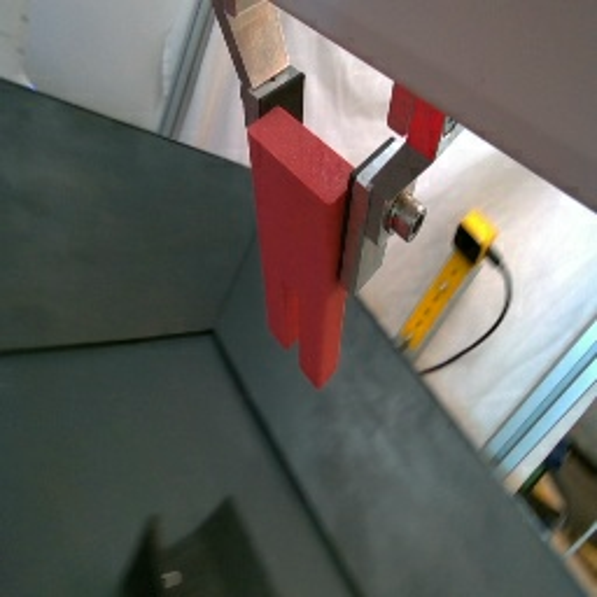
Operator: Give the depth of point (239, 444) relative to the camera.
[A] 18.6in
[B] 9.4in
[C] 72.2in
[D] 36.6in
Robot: [A] 18.6in
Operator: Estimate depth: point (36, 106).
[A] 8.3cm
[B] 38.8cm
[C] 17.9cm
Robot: [B] 38.8cm
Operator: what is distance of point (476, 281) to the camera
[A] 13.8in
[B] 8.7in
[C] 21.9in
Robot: [C] 21.9in
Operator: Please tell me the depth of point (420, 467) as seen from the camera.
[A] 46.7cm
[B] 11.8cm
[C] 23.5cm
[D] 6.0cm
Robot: [A] 46.7cm
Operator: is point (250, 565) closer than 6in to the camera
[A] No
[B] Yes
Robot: [A] No
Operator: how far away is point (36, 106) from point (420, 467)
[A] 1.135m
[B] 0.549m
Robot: [B] 0.549m
